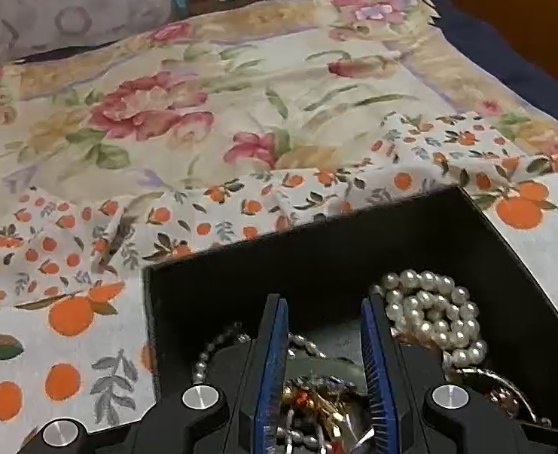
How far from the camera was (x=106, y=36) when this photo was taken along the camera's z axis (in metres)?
1.757

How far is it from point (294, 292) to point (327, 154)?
0.564 m

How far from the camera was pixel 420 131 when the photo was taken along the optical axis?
2.208 ft

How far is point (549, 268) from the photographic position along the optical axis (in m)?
0.207

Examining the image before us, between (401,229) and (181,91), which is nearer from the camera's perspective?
(401,229)

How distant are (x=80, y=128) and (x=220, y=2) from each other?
0.960 meters

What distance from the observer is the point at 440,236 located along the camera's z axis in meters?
0.188

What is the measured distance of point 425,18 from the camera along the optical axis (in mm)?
1102

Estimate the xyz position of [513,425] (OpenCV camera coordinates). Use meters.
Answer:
(0.042, 0.038, 0.072)

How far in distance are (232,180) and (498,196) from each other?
51.1cm

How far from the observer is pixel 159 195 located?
0.647 m

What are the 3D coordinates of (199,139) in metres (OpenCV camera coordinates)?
(-0.144, -0.154, 0.810)

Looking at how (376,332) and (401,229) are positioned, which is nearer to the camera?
(376,332)

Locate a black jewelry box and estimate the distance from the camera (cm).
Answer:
(327, 239), 17.6 cm

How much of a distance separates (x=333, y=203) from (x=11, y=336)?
0.456 meters

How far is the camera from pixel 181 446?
0.232ft

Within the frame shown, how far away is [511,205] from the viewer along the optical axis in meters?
0.237

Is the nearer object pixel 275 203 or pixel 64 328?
pixel 64 328
